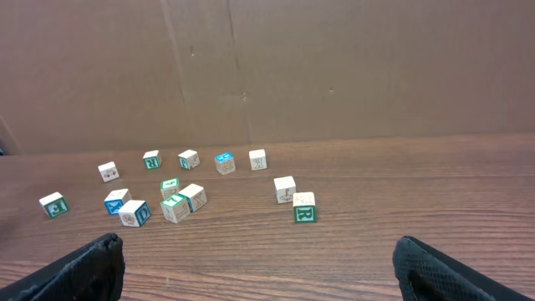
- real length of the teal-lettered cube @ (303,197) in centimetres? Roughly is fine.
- 4 centimetres.
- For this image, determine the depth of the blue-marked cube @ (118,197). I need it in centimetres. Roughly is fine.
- 45 centimetres.
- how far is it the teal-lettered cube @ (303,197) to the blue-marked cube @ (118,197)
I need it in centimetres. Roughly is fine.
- 31 centimetres.
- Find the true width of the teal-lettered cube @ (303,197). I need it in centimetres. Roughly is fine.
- 3 centimetres.
